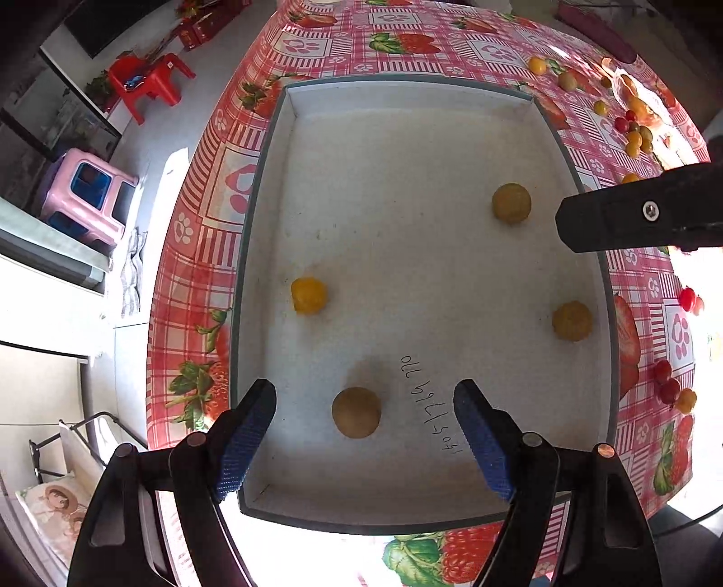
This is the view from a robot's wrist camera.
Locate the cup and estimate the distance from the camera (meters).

I can't spot any cup.

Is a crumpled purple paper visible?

no

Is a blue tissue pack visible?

no

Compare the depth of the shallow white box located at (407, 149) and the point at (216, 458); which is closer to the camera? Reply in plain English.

It's the point at (216, 458).

